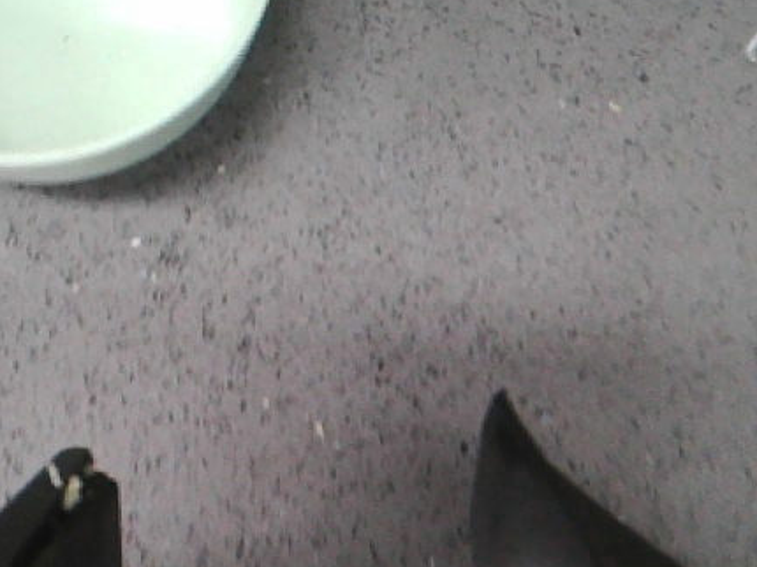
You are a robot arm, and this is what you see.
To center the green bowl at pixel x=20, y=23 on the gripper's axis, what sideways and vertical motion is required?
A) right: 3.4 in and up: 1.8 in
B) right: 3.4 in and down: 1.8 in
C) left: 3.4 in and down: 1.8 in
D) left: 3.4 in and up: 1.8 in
D) left: 3.4 in and up: 1.8 in
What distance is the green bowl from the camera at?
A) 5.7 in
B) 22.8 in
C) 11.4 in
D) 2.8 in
C) 11.4 in
